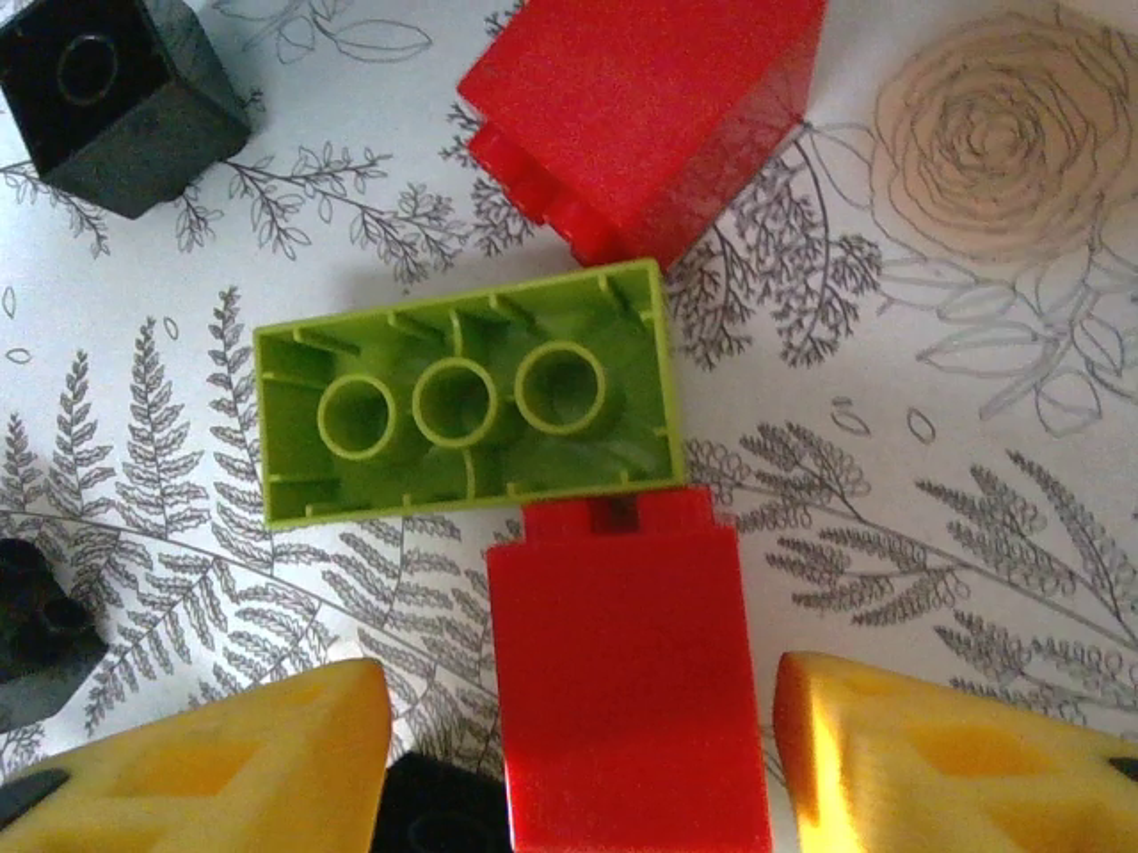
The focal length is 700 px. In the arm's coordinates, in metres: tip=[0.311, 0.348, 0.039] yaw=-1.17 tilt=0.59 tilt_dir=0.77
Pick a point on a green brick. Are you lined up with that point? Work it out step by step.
Green brick: at (466, 391)
Where the gripper would land: (583, 690)
Offset right in the image ≈ -0.023 m
Offset up in the image ≈ 0.045 m
Image right, in the arm's axes = (cos(yaw), sin(yaw)) = (cos(-1.17), sin(-1.17)) = (0.390, -0.921)
Image up, in the arm's axes = (-sin(yaw), cos(yaw)) = (0.921, 0.390)
Move = offset right · image right + offset up · image up = -0.023 · (0.390, -0.921) + 0.045 · (0.921, 0.390) = (0.032, 0.039) m
Target = tip + move = (0.311, 0.348) + (0.032, 0.039) = (0.343, 0.387) m
Distance to move = √(0.032² + 0.039²) = 0.050 m
Lined up (within 0.02 m)? 0.050 ≥ 0.02, so no
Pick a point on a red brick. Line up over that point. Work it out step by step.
Red brick: at (623, 676)
Where the gripper would land: (583, 690)
Offset right in the image ≈ 0.006 m
Offset up in the image ≈ 0.005 m
Image right, in the arm's axes = (cos(yaw), sin(yaw)) = (cos(-1.17), sin(-1.17)) = (0.390, -0.921)
Image up, in the arm's axes = (-sin(yaw), cos(yaw)) = (0.921, 0.390)
Move = offset right · image right + offset up · image up = 0.006 · (0.390, -0.921) + 0.005 · (0.921, 0.390) = (0.007, -0.004) m
Target = tip + move = (0.311, 0.348) + (0.007, -0.004) = (0.318, 0.344) m
Distance to move = √(0.007² + (-0.004)²) = 0.008 m
Lined up before moving (within 0.02 m)? 0.008 < 0.02, so yes
